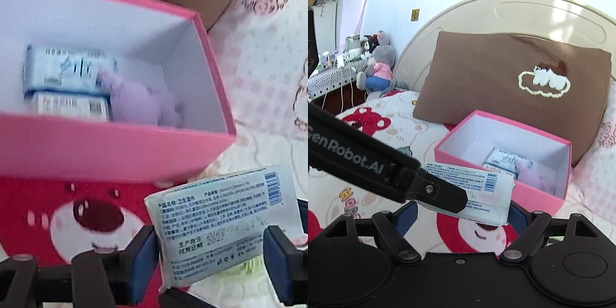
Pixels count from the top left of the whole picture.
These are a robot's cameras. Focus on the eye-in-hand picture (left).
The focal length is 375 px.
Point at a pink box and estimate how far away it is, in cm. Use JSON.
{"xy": [85, 144], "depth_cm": 32.6}
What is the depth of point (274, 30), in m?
0.548
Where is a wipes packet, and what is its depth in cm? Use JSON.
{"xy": [223, 221], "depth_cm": 15.4}
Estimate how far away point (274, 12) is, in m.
0.537
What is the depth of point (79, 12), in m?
0.426
